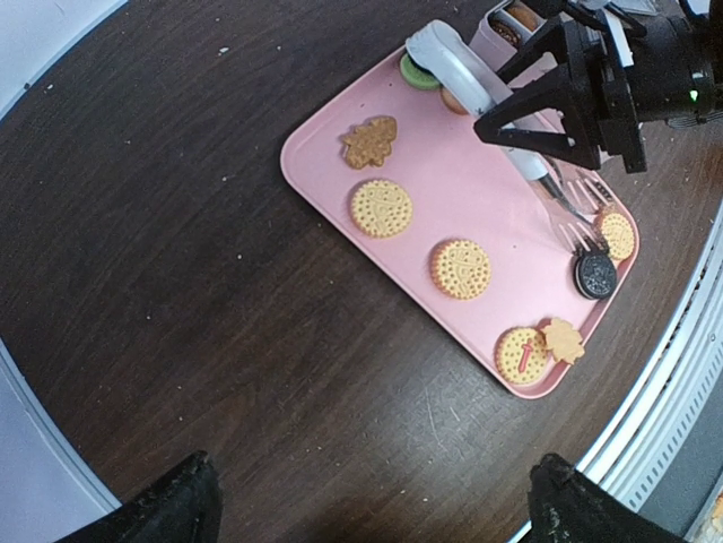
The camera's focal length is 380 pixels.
Query: how much to nudge the hand left or right for the black cookie at (x=595, y=274)
Answer in cm. No need to be exact.
Result: My estimate is 20 centimetres right.
Query: Straight-line distance, gripper fingertips to the tray at (x=468, y=192)? Answer in cm. No need to be exact.
Result: Something like 27 centimetres.
Query: The green cookie at (x=415, y=76) sideways from the fingers: how far? Answer in cm. No need to be exact.
Result: 4 centimetres right, more or less.
Query: Given the gripper's current pointing direction, how far ahead of the fingertips is the green cookie at (x=415, y=76)? Answer in cm. No need to be exact.
Result: Looks like 30 centimetres.
Query: Which direction along the image's vertical axis must the gripper shift to point at the green cookie at (x=415, y=76)?
Result: Camera frame says up.
